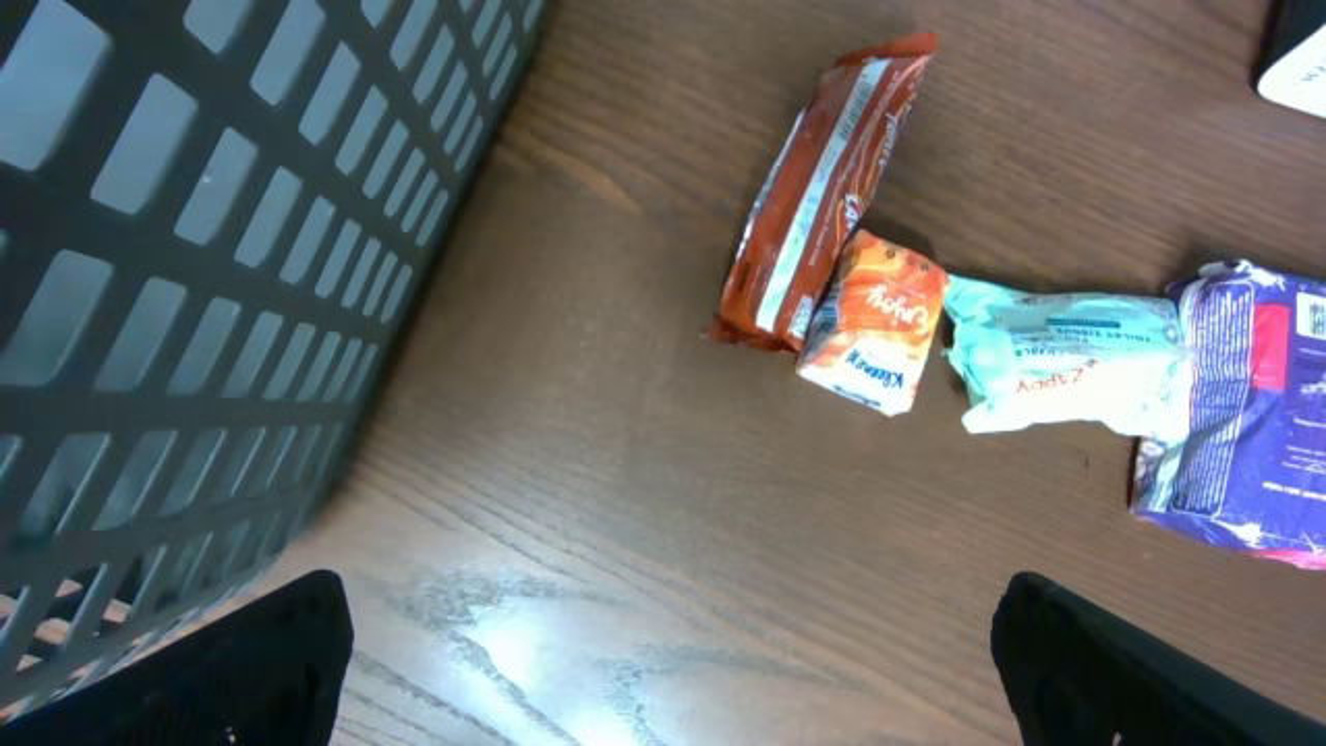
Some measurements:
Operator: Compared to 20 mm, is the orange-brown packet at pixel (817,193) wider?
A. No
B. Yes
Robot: B.
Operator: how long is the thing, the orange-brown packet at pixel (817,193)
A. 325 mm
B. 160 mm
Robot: B.
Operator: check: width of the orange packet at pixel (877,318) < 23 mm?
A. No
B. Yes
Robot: A.
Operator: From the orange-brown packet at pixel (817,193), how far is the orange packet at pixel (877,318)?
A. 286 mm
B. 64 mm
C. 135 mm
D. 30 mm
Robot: B.
